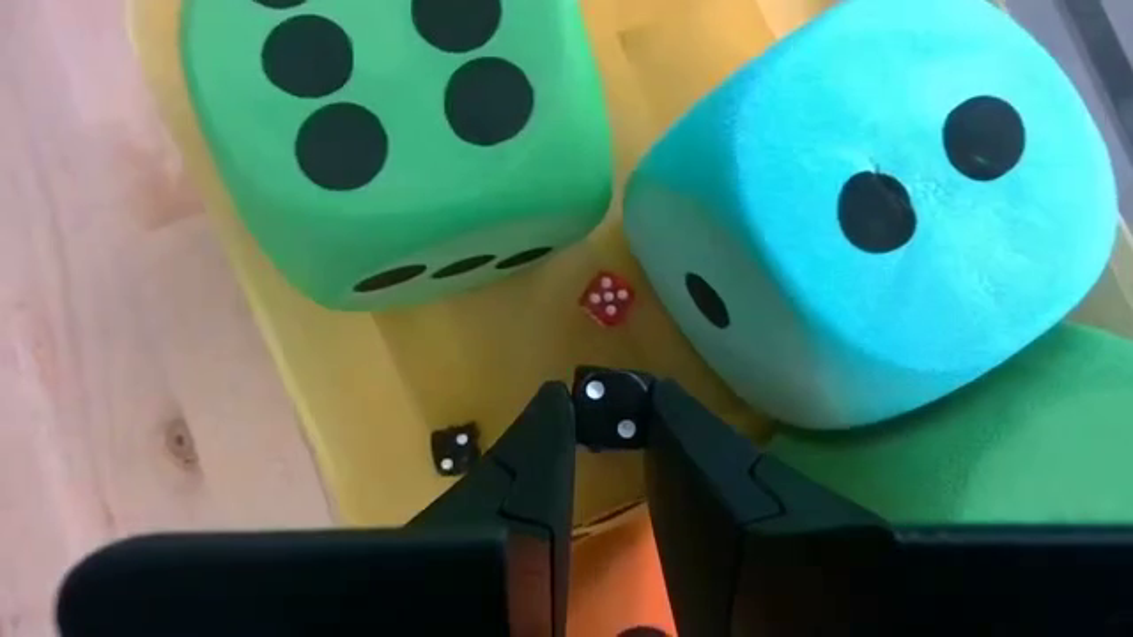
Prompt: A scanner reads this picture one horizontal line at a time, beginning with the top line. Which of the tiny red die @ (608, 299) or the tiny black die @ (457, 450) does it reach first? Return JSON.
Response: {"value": "the tiny red die"}

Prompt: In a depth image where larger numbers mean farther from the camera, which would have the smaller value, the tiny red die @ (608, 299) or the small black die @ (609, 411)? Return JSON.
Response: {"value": "the small black die"}

